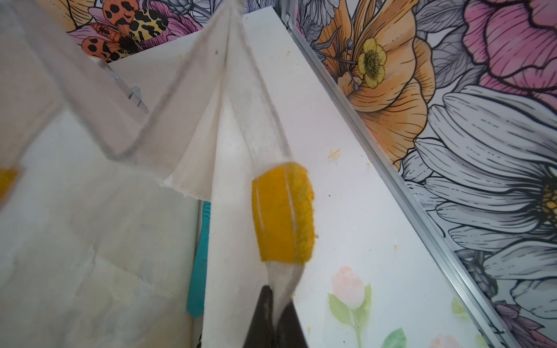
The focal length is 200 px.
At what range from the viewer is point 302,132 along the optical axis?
1.070ft

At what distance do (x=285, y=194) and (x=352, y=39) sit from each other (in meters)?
0.35

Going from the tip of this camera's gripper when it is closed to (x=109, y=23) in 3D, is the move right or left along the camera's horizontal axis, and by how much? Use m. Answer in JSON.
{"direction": "left", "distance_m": 0.283}

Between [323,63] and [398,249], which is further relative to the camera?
[323,63]

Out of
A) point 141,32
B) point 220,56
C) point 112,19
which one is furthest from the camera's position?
point 141,32

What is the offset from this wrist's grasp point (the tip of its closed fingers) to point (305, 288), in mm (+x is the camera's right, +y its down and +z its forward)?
(42, 80, 162)

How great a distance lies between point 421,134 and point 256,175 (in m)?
0.29

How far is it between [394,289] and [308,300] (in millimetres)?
117

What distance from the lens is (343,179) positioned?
0.30m

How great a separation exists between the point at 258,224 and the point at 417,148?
30.9 cm

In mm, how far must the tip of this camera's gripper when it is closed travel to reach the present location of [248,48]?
112

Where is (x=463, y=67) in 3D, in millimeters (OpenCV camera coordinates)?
(205, -115, 210)

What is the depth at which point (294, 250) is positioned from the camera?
0.302 ft

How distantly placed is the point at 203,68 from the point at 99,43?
16.68 inches

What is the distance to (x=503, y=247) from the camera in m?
0.25

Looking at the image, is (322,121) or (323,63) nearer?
(322,121)

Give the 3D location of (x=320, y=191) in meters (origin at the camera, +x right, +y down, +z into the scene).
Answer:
(0.071, 0.015, 0.295)

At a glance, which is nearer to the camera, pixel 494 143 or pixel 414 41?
pixel 494 143

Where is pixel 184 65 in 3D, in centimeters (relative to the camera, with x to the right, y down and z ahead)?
(-3.7, -4.4, 8.0)

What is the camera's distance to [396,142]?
33.1cm

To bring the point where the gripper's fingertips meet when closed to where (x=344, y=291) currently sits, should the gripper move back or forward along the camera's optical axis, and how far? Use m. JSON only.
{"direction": "forward", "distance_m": 0.161}

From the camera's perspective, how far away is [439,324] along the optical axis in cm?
24.9

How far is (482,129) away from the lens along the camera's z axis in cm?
21.8

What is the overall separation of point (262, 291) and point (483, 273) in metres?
0.38

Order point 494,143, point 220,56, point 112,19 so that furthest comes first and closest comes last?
point 112,19 → point 494,143 → point 220,56

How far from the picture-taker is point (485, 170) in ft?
0.76

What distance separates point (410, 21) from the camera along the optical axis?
23.8cm
